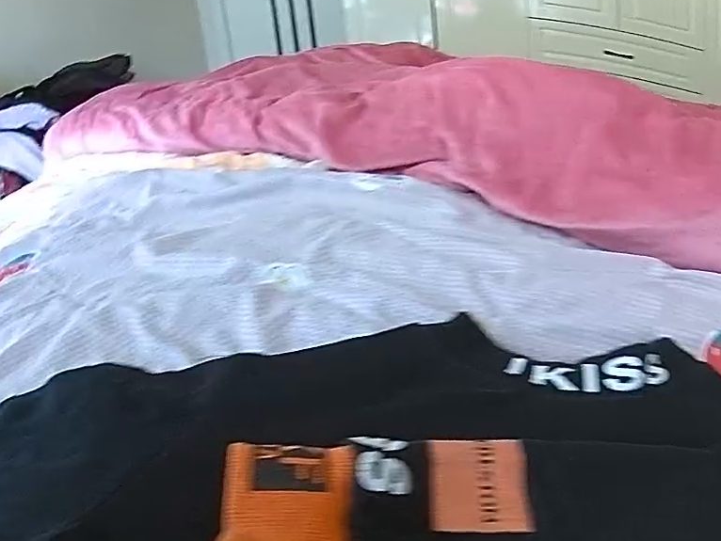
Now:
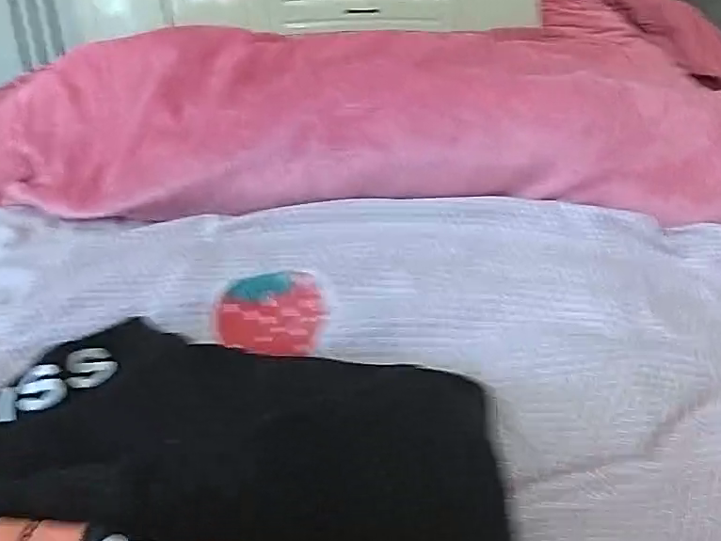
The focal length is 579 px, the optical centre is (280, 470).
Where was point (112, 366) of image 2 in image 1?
[666, 373]
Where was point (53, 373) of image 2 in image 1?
[635, 365]
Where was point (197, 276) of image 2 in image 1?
[668, 311]
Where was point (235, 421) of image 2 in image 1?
out of view
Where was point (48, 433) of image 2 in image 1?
[639, 413]
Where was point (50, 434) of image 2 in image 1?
[640, 414]
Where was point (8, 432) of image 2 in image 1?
[599, 402]
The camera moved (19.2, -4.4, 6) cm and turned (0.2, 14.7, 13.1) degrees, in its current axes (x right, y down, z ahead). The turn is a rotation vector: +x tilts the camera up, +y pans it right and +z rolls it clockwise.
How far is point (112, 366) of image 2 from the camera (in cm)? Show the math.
In image 1: (666, 373)
Lens distortion: too large to triangulate
Estimated depth ≈ 24.1 cm
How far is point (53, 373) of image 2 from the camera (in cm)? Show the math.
In image 1: (635, 365)
Lens distortion: too large to triangulate
Estimated depth ≈ 23.6 cm
